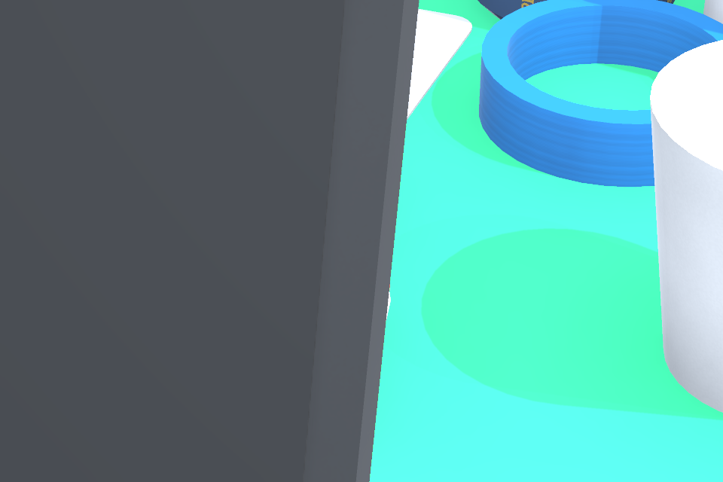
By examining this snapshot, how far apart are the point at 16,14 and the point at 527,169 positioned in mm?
295

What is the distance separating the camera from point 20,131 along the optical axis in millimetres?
253

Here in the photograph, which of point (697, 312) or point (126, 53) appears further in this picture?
point (697, 312)

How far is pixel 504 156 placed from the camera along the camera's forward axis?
0.527m

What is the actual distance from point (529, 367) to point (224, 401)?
19.2 cm

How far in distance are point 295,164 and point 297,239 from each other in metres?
0.012

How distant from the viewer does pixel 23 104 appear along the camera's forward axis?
0.252 m

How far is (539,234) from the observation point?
489 mm

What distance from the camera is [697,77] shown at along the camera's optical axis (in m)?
0.418

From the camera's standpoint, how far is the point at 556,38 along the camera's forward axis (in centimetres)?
57.0

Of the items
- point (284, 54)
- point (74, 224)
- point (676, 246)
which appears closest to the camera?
point (284, 54)

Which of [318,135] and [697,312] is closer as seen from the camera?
[318,135]

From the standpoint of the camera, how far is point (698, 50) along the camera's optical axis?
41.7 cm

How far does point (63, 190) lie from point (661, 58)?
360 millimetres

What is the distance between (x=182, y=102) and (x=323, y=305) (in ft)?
0.127

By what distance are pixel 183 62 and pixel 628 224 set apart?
27.8 cm

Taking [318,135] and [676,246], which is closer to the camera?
[318,135]

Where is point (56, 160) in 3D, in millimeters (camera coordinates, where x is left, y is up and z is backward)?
(50, 13, -253)

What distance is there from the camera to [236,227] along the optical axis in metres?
0.245

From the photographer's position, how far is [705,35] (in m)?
0.550

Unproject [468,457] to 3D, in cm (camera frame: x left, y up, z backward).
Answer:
(-2.8, -5.7, -40.5)

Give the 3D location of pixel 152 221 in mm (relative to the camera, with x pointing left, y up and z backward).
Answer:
(34, 3, -250)

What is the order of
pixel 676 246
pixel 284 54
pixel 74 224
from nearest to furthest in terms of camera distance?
pixel 284 54
pixel 74 224
pixel 676 246
